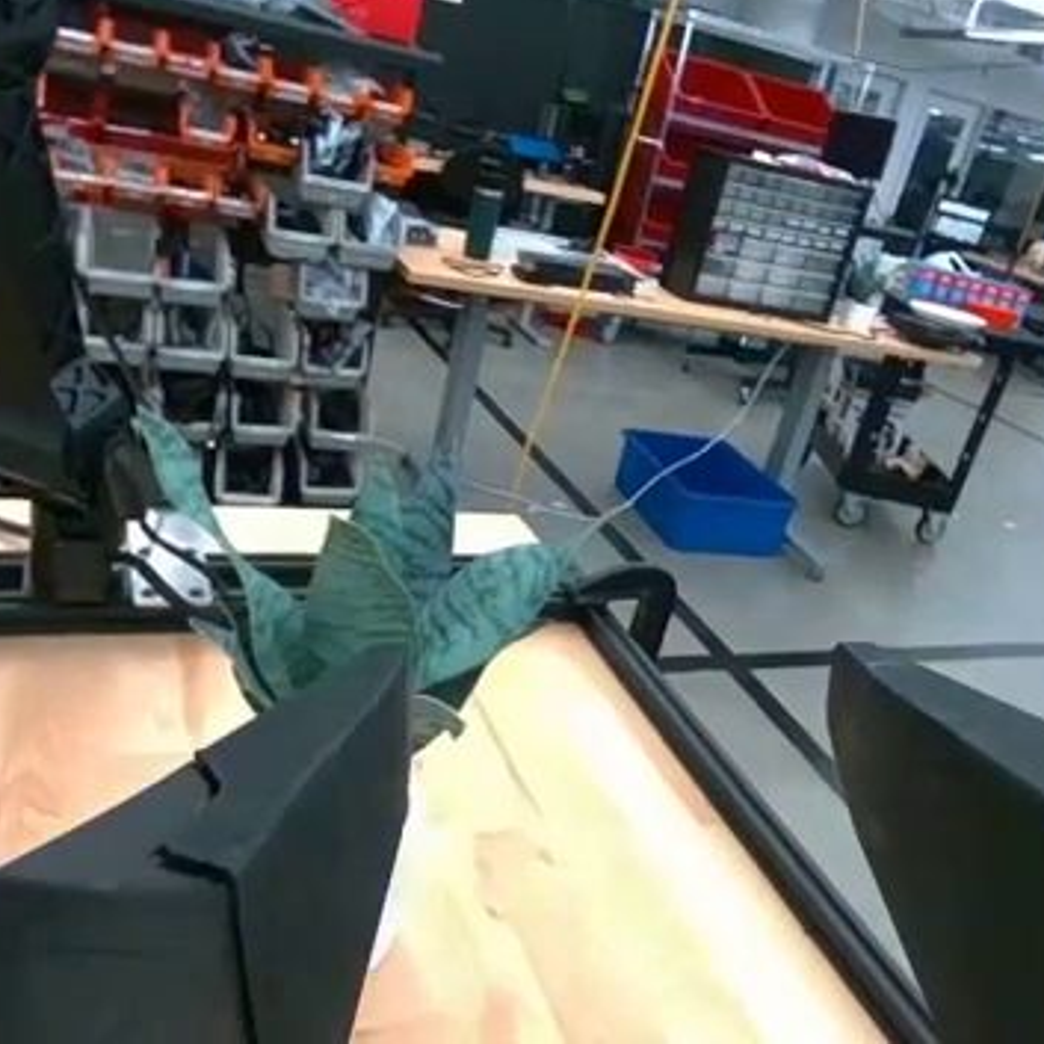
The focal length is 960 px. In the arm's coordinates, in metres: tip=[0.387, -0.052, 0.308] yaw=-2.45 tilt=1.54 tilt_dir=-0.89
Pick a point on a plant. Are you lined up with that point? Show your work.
Plant: pixel (391, 595)
Where the gripper would land, going straight down: below the image
Error right in the image ≈ -0.038 m
Error up in the image ≈ 0.205 m
Image right, in the arm's axes = (cos(yaw), sin(yaw)) = (cos(-2.45), sin(-2.45)) = (-0.770, -0.638)
Image up, in the arm's axes = (-sin(yaw), cos(yaw)) = (0.638, -0.770)
Move = error right × image right + error up × image up = -0.038 × (-0.770, -0.638) + 0.205 × (0.638, -0.770) = (0.160, -0.134) m
Goal = tip + move = (0.387, -0.052) + (0.160, -0.134) = (0.547, -0.186) m
Distance to move = √(0.160² + (-0.134)²) = 0.209 m
Lined up (within 0.02 m)? 0.209 ≥ 0.02, so no
